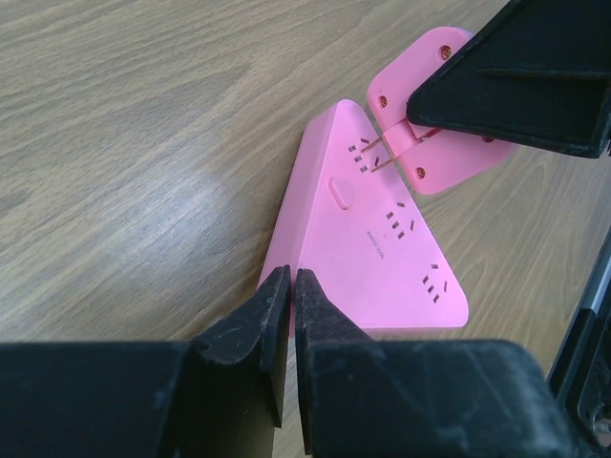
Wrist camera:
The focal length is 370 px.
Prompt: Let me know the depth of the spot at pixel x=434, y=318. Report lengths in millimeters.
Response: approx. 204 millimeters

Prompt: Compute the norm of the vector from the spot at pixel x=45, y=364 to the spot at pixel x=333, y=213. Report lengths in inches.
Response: approx. 6 inches

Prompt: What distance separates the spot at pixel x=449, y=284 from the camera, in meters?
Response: approx. 0.22 meters

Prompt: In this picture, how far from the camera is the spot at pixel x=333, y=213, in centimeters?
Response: approx. 18 centimeters

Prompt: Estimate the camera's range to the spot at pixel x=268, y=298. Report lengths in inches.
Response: approx. 4 inches

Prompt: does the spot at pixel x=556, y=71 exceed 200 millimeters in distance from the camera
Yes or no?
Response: no

